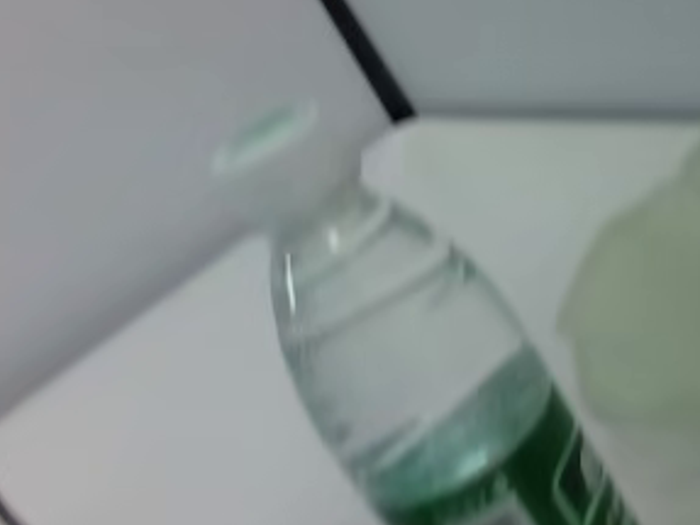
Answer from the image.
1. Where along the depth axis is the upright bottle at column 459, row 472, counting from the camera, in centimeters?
36.4 centimeters
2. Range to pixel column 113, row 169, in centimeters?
89.7 centimeters
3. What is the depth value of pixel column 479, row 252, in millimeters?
706 millimeters
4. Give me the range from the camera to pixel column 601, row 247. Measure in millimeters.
499 millimeters
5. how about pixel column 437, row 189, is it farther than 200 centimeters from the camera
nope
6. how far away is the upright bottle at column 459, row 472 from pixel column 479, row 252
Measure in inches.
13.7 inches
